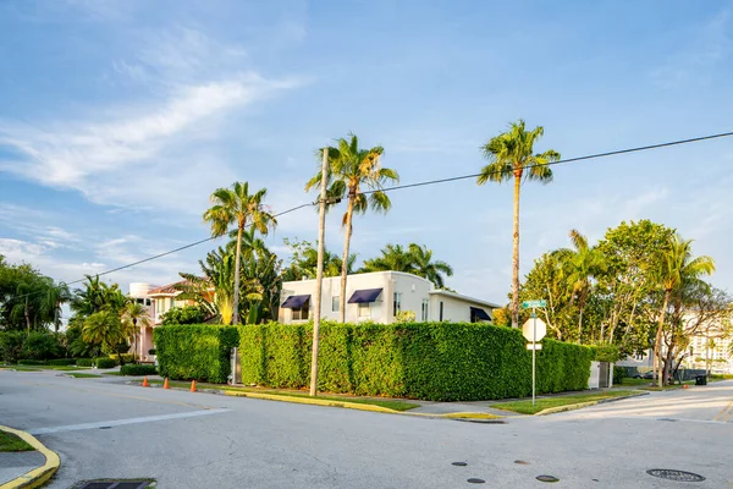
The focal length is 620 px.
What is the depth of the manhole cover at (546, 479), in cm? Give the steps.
Endpoints: (535, 477), (559, 480)
Real span ≈ 31.4 cm
Apparent span = √((559 - 535)² + (480 - 477)²) = 24 px
Depth = focal length · real span / apparent span = 620 · 31.4 / 24 = 811.2 cm
